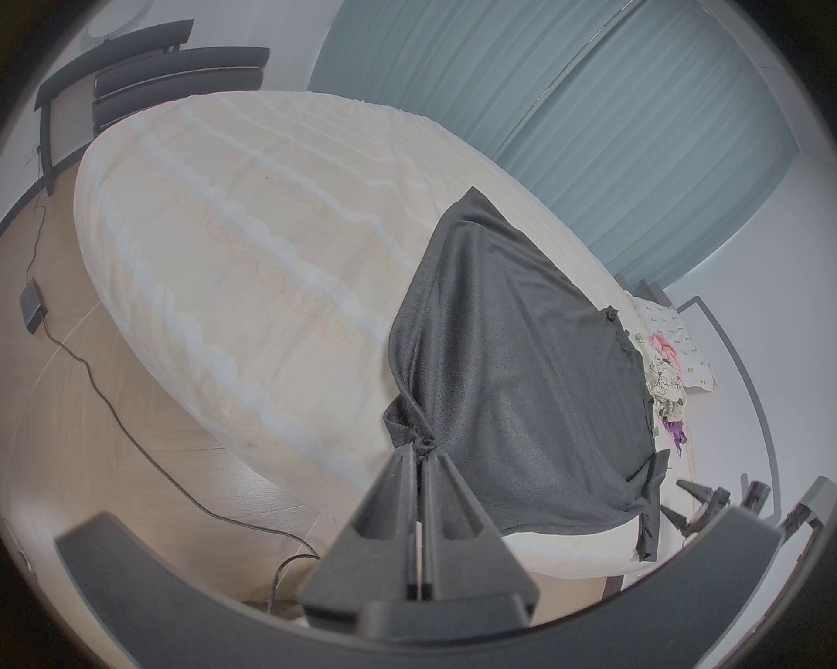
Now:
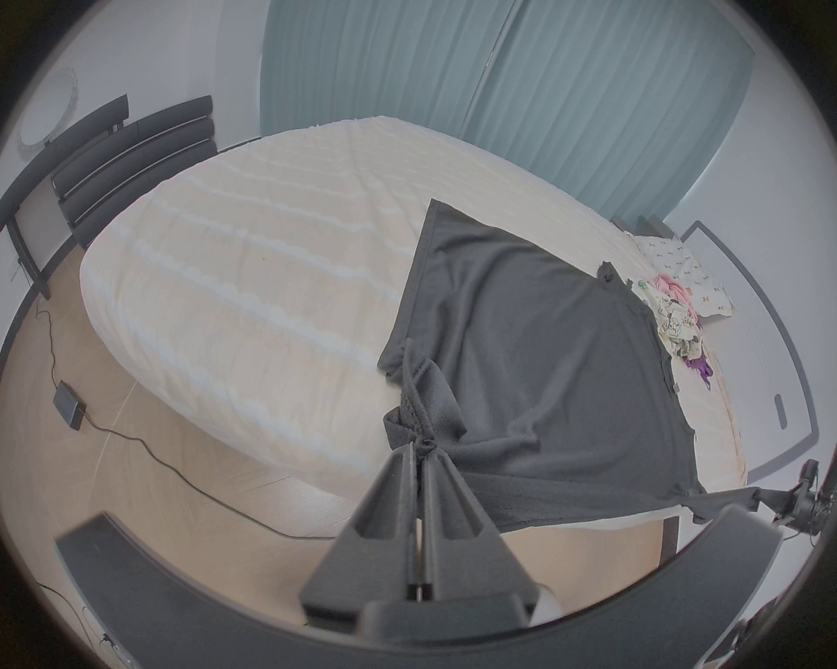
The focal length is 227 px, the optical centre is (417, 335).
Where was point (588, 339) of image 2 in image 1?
[590, 370]
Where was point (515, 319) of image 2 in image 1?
[526, 324]
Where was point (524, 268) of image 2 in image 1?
[538, 281]
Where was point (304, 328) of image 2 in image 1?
[285, 251]
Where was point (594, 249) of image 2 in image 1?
[599, 294]
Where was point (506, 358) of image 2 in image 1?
[513, 359]
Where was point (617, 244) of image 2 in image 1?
[617, 298]
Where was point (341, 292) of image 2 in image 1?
[341, 231]
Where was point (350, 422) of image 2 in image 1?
[304, 380]
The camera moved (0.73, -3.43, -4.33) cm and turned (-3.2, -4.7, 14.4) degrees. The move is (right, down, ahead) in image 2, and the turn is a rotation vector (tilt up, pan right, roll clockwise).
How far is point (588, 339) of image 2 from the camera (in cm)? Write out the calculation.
Same point in image 1: (590, 370)
Lens distortion: too large to triangulate
Depth by eye ≈ 27.8 cm
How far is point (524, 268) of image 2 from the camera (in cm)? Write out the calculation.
Same point in image 1: (538, 281)
Lens distortion: too large to triangulate
Depth by eye ≈ 32.4 cm
